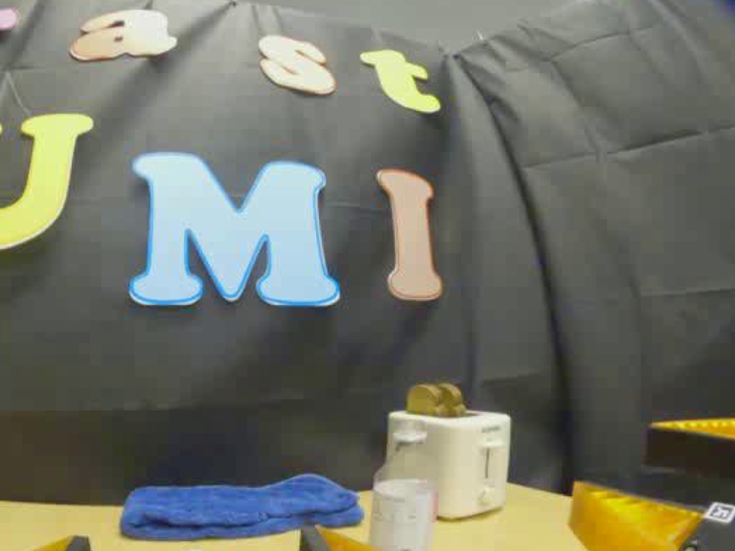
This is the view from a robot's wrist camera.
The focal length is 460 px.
[request] Work out whether the white toaster at (453, 456) or the bottle at (404, 517) is the more distant one.
Options: the white toaster | the bottle
[reply] the white toaster
[request] Work out whether the folded blue towel at (239, 508) or the surface at (375, 347) is the more distant one.
Options: the surface at (375, 347) | the folded blue towel at (239, 508)
[reply] the surface at (375, 347)
[request] Work out whether the surface at (534, 467) or the surface at (460, 482) is the more distant one.
Options: the surface at (460, 482) | the surface at (534, 467)
[reply] the surface at (534, 467)
[request] Work out whether the surface at (484, 221) or the surface at (138, 321) is the more distant one.
Options: the surface at (484, 221) | the surface at (138, 321)
[reply] the surface at (484, 221)
